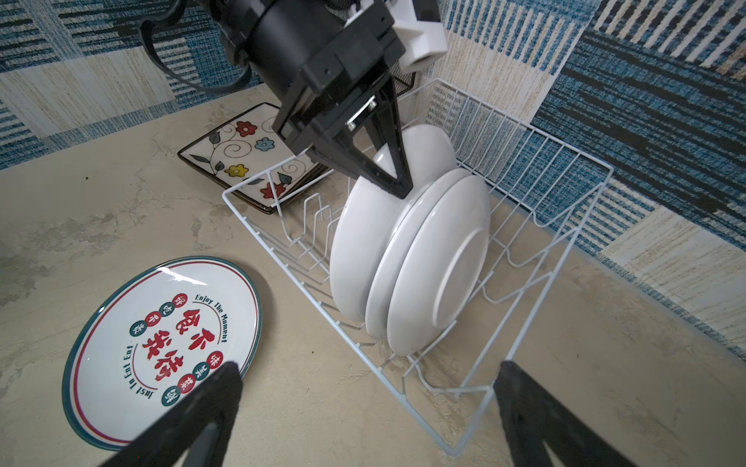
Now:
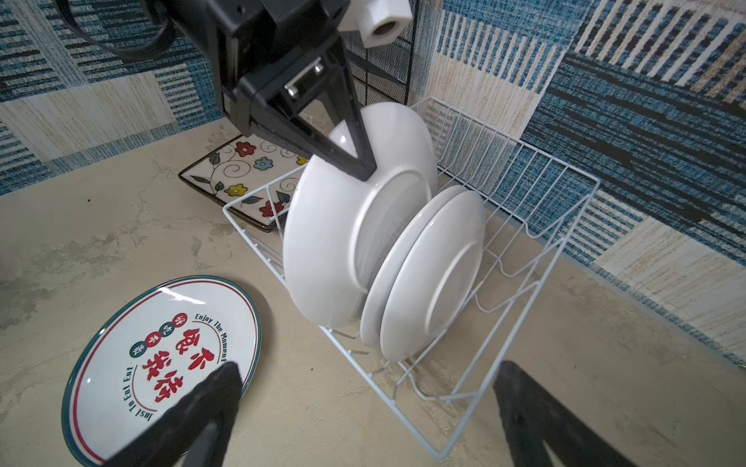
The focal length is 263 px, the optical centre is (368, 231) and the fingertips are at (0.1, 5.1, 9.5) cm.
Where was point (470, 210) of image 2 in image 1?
[475, 198]
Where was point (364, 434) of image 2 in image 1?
[364, 417]
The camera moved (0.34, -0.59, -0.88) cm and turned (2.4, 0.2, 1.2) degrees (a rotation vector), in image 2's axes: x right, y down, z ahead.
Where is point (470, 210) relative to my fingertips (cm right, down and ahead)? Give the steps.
In image 1: (475, 198)
Lens distortion: small
With the camera's turn undone = (475, 198) rotated by (-2.4, -0.2, -1.2) degrees = (473, 207)
Parallax in x = 473 − 470 = 3 px, too small to triangulate
Depth ≈ 28.2 cm
Right of the camera ≈ 11.0 cm
Down from the camera ≈ -2.0 cm
Offset = (right, down, depth) − fingertips = (11.0, -2.0, 28.2) − (0.1, 5.1, 9.5) = (10.9, -7.1, 18.7) cm
If I closed now, would that point be between the fingertips? no
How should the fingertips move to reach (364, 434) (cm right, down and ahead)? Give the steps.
In image 1: (364, 417)
Lens distortion: small
With the camera's turn undone = (364, 417) rotated by (-2.4, -0.2, -1.2) degrees = (367, 434)
Parallax in x = 367 − 364 = 3 px, too small to triangulate
Depth ≈ 29.9 cm
Right of the camera ≈ -0.5 cm
Down from the camera ≈ 21.6 cm
Offset = (right, down, depth) − fingertips = (-0.5, 21.6, 29.9) − (0.1, 5.1, 9.5) = (-0.6, 16.5, 20.4) cm
If I closed now, would that point be between the fingertips? no
